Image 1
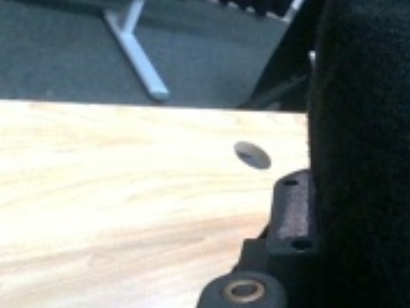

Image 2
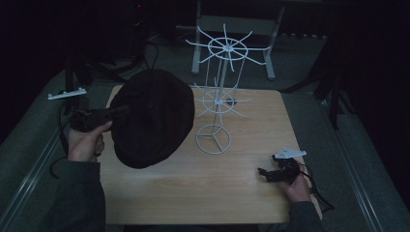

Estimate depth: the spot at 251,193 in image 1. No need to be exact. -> 0.6 m
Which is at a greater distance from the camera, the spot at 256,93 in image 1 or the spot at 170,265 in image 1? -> the spot at 256,93 in image 1
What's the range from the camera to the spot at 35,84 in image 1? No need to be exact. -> 1.5 m
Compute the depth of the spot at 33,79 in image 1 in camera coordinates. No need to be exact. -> 1.6 m
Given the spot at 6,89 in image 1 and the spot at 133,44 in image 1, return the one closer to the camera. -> the spot at 6,89 in image 1
